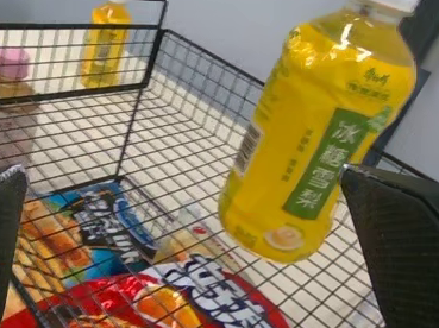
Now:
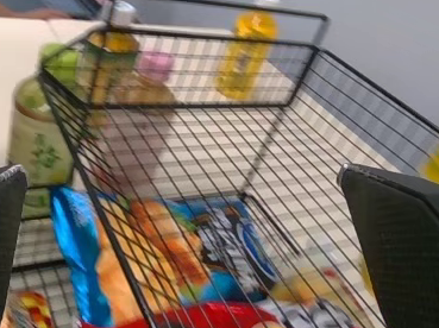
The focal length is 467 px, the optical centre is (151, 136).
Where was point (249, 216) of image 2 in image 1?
[123, 195]
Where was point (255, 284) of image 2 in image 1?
[135, 255]
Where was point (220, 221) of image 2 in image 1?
[96, 204]
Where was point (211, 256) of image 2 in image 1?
[90, 237]
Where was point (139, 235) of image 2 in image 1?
hidden
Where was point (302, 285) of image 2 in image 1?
[175, 245]
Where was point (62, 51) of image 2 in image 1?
out of view
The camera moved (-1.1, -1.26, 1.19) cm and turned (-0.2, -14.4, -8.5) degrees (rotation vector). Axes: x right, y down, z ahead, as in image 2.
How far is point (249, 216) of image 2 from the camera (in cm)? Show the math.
In image 1: (123, 195)
Lens distortion: small
With the camera's turn undone = (123, 195) rotated by (0.2, 14.4, 8.5) degrees = (233, 198)
Parallax in y = 198 − 216 = -18 px
Pixels from centre = 198 − 136 = 62 px
Depth = (focal length × move down − pixels from centre × move ahead) ÷ parallax = (467 × (-1.26) − 62 × 1.19) ÷ (-18) = (-588.42 − 73.78) ÷ (-18) = -662.2 ÷ (-18) = 36.8 cm
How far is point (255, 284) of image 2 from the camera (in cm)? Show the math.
In image 1: (135, 255)
Lens distortion: small
With the camera's turn undone = (135, 255) rotated by (0.2, 14.4, 8.5) degrees = (236, 261)
Parallax in y = 261 − 284 = -23 px
Pixels from centre = 261 − 136 = 125 px
Depth = (focal length × move down − pixels from centre × move ahead) ÷ parallax = (467 × (-1.26) − 125 × 1.19) ÷ (-23) = (-588.42 − 148.75) ÷ (-23) = -737.17 ÷ (-23) = 32.1 cm
